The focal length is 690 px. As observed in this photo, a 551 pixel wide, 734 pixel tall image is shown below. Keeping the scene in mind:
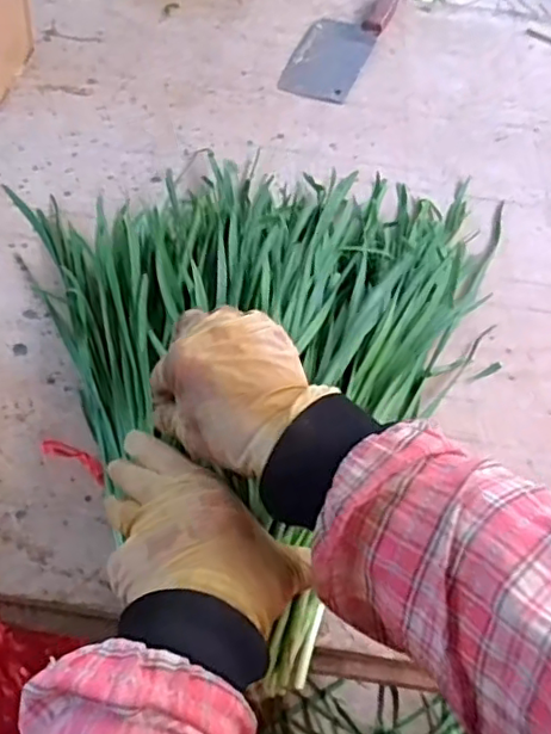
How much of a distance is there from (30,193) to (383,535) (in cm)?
50.8

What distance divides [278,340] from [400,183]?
0.383m

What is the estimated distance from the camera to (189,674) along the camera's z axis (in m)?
0.268

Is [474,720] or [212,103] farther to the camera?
[212,103]

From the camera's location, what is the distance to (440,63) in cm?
85.8

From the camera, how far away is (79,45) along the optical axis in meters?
0.822

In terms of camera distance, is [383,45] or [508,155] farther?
[383,45]

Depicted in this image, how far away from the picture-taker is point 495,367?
57.2cm

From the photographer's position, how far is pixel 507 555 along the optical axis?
27.8 centimetres

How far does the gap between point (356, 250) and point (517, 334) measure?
15.6 cm

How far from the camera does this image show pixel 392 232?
64.3cm

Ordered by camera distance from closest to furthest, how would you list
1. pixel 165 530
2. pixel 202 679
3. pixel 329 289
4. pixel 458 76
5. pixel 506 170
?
pixel 202 679 → pixel 165 530 → pixel 329 289 → pixel 506 170 → pixel 458 76

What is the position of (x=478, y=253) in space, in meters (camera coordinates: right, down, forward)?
(0.192, -0.107, 0.650)

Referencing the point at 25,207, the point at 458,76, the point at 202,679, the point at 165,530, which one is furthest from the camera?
the point at 458,76

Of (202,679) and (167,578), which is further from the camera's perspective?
(167,578)

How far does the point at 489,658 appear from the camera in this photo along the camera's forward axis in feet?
0.919

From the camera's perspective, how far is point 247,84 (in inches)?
31.67

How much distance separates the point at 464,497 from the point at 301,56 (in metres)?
0.700

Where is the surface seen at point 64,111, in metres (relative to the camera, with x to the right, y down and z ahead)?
(-0.230, -0.279, 0.738)

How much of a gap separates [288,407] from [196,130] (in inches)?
18.94

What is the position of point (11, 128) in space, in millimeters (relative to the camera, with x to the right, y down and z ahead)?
(-279, -252, 711)

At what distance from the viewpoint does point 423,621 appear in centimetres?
30.1

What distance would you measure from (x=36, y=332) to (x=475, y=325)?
0.369 m
